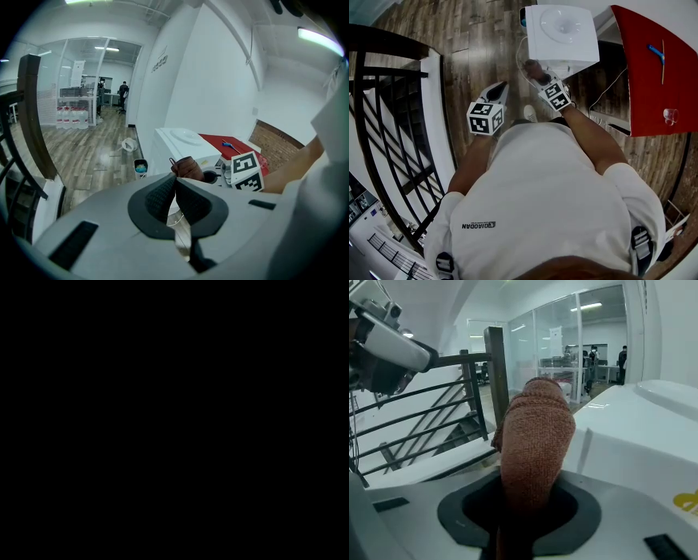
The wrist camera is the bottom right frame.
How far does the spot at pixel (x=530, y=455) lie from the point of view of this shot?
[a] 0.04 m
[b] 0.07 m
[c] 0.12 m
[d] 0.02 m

[b] 0.07 m

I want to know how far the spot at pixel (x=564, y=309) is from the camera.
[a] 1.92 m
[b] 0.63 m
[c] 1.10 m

[a] 1.92 m

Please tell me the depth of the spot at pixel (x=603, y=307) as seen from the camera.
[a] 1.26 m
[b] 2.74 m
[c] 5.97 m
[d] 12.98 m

[b] 2.74 m

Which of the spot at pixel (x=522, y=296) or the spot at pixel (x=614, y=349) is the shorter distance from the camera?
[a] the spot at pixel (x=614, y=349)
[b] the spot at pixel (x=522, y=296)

[b] the spot at pixel (x=522, y=296)

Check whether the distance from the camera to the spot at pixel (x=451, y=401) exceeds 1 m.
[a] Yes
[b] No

[a] Yes

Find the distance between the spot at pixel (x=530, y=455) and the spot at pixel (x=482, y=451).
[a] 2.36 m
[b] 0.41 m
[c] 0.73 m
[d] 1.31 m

[d] 1.31 m

